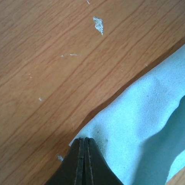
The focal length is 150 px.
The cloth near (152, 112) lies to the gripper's right.
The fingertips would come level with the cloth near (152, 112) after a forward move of 0.5 in.
